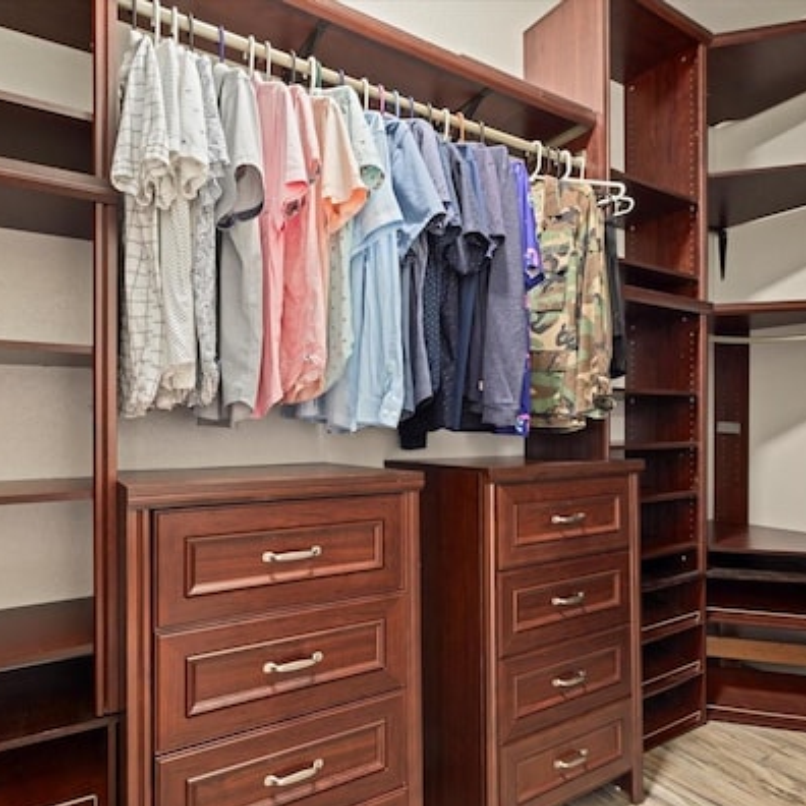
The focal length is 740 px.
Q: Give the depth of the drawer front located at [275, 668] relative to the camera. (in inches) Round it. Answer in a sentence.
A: The drawer front located at [275, 668] has a depth from the camera of 59in.
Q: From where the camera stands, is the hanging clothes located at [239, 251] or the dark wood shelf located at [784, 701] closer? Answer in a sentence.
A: Of the hanging clothes located at [239, 251] and the dark wood shelf located at [784, 701], the camera is closer to the hanging clothes.
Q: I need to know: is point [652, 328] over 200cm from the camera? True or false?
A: true
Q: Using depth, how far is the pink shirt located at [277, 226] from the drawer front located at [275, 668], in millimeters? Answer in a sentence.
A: The pink shirt located at [277, 226] and the drawer front located at [275, 668] are 916mm apart.
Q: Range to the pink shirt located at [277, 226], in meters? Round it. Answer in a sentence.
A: In this image, the depth of the pink shirt located at [277, 226] is roughly 1.57m.
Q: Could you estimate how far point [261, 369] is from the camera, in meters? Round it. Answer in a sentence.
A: Point [261, 369] has a depth from the camera of 1.57m.
